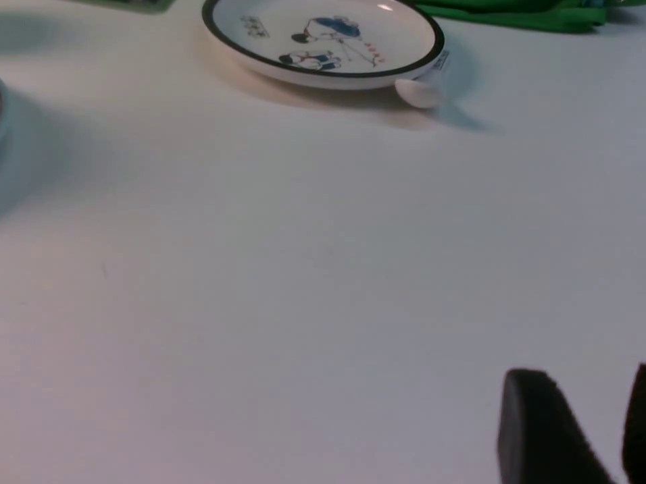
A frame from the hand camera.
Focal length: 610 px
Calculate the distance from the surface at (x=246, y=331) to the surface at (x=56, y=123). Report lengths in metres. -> Roughly 0.199 metres.
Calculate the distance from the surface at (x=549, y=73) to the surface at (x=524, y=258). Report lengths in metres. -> Roughly 0.243 metres.
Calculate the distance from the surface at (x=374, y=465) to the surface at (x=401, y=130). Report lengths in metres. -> Roughly 0.244 metres.
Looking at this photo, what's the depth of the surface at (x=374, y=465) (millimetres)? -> Roughly 228 millimetres.
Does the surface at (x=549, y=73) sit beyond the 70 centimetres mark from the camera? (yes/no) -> No.
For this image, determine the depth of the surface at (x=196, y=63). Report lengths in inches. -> Roughly 17.8 inches.
